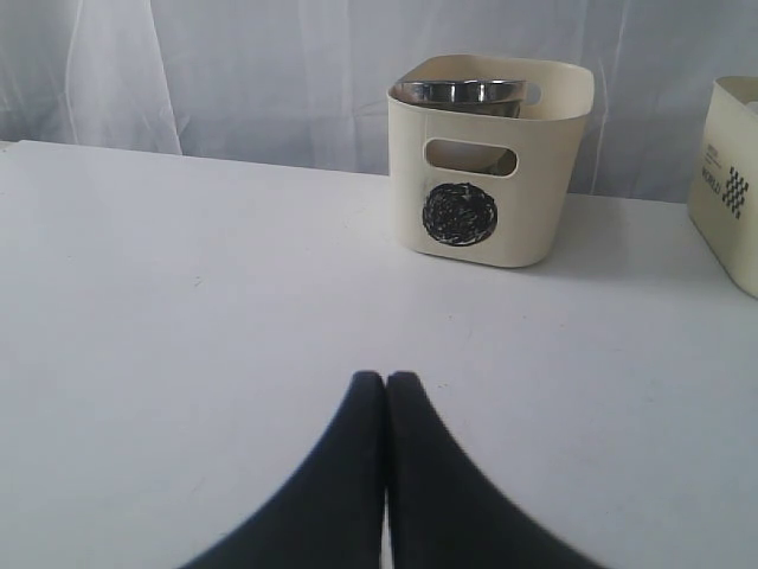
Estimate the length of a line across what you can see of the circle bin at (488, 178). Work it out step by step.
Actual span: about 18.1 cm
Opposite edges: (389, 153), (573, 168)
Span in pixels = sqrt((573 - 389)^2 + (168 - 153)^2) = 185 px
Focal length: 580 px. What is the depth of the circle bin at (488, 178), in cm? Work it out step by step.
Distance = focal length * actual span / span in pixels = 580 * 18.1 / 185 = 56.7 cm
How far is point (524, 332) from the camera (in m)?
0.495
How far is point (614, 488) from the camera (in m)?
0.352
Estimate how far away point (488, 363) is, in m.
0.456
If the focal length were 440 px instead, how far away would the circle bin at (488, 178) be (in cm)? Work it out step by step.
Distance = focal length * actual span / span in pixels = 440 * 18.1 / 185 = 43.0 cm
